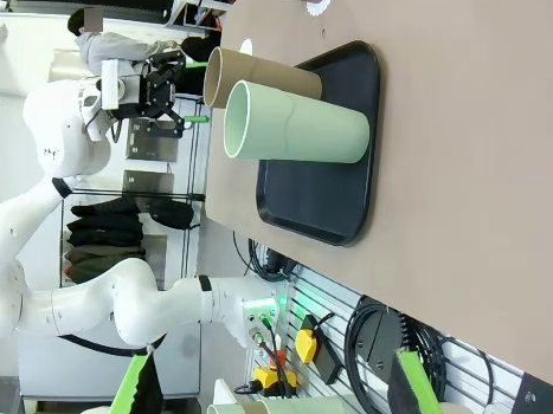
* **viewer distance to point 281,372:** 36.0 inches
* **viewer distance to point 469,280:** 13.9 inches
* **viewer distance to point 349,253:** 20.9 inches
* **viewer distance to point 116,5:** 161.8 inches
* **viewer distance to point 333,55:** 22.5 inches
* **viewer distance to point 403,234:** 17.5 inches
